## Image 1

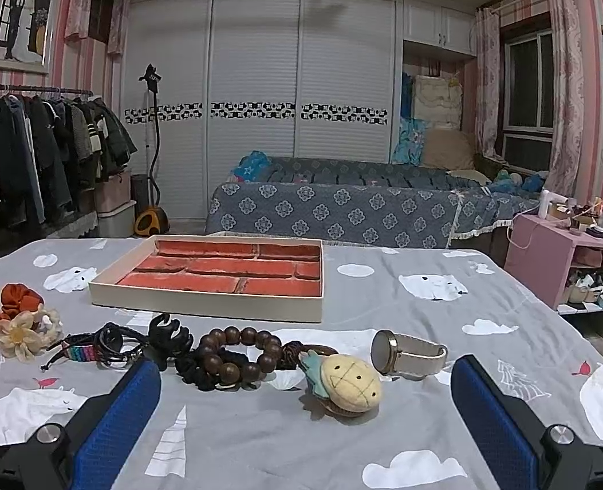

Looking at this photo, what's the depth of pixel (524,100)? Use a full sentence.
The distance from the camera to pixel (524,100) is 2.78 m.
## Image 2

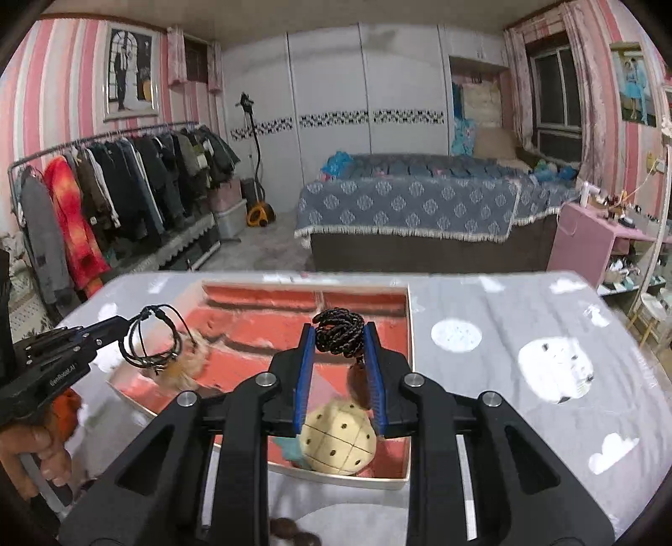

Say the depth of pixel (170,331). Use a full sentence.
The distance from the camera to pixel (170,331) is 0.32 m.
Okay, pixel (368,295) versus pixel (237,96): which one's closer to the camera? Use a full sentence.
Comparing how far pixel (368,295) and pixel (237,96) are from the camera, the nearer is pixel (368,295).
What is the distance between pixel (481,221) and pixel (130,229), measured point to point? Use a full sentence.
Going straight from pixel (481,221) to pixel (130,229) covers 2.22 m.
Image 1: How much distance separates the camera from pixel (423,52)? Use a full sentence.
The depth of pixel (423,52) is 3.42 m.
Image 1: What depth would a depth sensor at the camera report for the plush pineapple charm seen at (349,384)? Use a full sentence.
Measured from the camera, the plush pineapple charm seen at (349,384) is 0.26 m away.
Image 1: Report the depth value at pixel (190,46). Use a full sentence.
The distance between the lens and pixel (190,46) is 3.20 m.
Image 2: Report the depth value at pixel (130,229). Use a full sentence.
Seen from the camera, pixel (130,229) lies at a depth of 1.34 m.
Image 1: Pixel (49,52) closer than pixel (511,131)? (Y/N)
Y
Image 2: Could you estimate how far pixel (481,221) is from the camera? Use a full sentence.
The range from the camera to pixel (481,221) is 1.30 m.
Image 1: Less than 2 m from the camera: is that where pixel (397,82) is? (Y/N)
N
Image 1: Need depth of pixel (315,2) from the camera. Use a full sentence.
The camera sees pixel (315,2) at a depth of 3.10 m.
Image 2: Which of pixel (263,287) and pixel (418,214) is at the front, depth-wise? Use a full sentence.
Comparing how far pixel (263,287) and pixel (418,214) are from the camera, the nearer is pixel (263,287).
